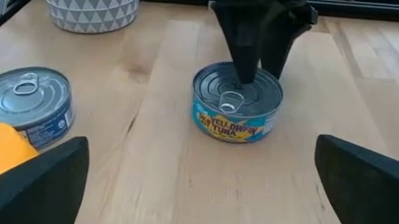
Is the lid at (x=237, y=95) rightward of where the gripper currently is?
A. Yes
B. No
A
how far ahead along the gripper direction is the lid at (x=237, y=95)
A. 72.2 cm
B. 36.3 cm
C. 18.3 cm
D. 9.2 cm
C
